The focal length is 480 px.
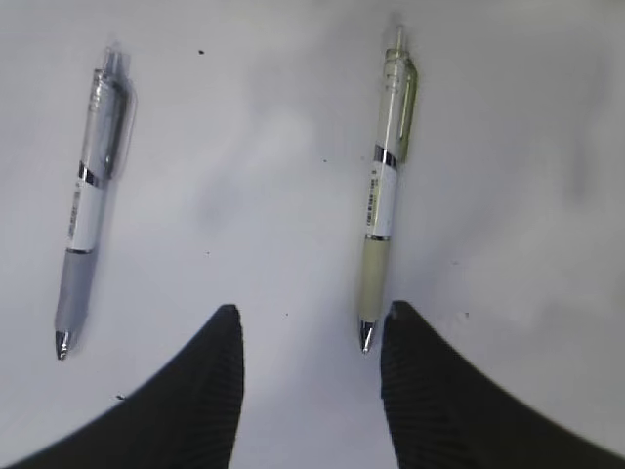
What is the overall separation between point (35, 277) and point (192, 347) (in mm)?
183

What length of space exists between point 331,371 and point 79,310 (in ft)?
0.408

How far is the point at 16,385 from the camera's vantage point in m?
0.243

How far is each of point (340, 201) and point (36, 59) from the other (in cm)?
16.0

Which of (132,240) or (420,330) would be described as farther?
(132,240)

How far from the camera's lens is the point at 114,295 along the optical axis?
236mm

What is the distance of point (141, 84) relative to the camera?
8.99 inches

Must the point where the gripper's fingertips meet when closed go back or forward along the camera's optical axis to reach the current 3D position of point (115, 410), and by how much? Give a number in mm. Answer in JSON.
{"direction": "back", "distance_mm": 46}

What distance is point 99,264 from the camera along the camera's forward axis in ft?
0.772

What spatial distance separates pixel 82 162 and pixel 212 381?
0.171 meters

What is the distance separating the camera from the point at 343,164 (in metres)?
0.225

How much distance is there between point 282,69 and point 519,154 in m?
0.116

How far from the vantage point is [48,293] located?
0.238 m

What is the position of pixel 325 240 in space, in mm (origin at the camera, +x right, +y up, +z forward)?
(5, -12, 228)

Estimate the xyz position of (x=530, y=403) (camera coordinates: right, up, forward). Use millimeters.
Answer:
(102, -89, 229)

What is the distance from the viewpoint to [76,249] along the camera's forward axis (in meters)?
0.224

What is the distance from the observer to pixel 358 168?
0.739ft

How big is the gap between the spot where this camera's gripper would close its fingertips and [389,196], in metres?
0.107

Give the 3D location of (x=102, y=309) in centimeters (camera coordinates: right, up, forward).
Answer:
(-10.4, -4.6, 23.7)

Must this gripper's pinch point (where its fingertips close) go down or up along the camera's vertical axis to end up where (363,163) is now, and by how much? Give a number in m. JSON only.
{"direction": "up", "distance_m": 0.050}

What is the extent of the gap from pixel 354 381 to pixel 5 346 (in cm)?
17.4

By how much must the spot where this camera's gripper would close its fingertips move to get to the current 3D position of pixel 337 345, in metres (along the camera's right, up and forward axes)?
(0.012, -0.037, 0.110)

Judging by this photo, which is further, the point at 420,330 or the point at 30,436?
the point at 30,436

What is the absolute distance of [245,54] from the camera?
0.737ft

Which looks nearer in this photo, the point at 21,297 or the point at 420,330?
the point at 420,330
